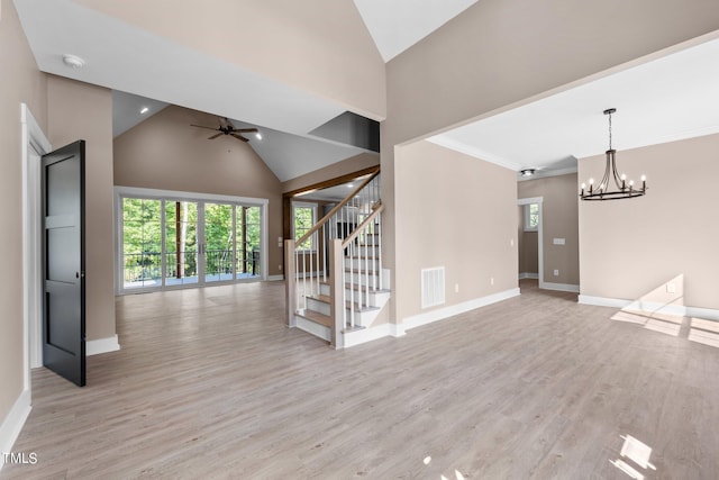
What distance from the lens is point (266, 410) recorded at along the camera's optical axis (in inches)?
85.8

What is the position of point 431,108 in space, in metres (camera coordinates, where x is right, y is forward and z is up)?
(0.77, 3.28, 1.39)

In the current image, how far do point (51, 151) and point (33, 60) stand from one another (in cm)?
87

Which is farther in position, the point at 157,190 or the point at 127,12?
the point at 157,190

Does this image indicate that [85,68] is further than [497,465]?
Yes

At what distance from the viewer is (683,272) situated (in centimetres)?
456

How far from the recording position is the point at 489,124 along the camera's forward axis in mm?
4059

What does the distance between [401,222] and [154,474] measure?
10.4 feet

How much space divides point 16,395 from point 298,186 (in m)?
6.93

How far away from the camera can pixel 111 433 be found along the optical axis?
192cm

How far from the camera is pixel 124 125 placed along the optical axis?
613 cm

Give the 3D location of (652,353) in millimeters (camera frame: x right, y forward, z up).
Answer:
(2991, 3158, -1160)

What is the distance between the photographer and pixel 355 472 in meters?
1.60

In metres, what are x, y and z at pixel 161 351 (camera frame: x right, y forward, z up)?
(-2.15, 3.34, -1.20)

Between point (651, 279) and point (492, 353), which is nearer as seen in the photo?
point (492, 353)

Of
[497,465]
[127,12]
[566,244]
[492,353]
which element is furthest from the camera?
[566,244]

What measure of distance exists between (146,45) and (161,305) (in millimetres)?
4807

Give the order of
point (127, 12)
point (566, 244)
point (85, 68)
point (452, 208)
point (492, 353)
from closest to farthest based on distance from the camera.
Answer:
point (127, 12), point (85, 68), point (492, 353), point (452, 208), point (566, 244)

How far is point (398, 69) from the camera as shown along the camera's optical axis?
3711 mm

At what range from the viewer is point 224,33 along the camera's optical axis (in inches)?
99.2

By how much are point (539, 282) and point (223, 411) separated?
23.6 feet

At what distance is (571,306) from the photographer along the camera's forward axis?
5281 mm

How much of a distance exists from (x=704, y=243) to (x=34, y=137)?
787 cm
